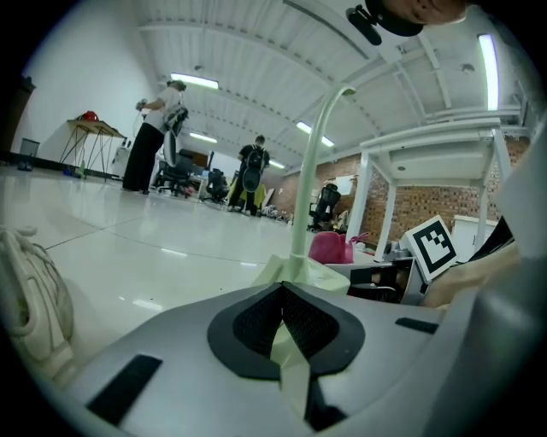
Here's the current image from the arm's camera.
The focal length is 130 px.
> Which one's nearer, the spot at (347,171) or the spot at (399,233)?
the spot at (399,233)
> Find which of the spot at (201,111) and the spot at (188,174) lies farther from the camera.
the spot at (201,111)
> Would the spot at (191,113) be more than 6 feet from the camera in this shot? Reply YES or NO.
YES
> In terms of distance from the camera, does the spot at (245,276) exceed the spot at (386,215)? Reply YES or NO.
NO
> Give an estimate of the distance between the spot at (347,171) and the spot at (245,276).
12.8 feet
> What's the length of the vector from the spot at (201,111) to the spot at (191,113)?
1.8 feet
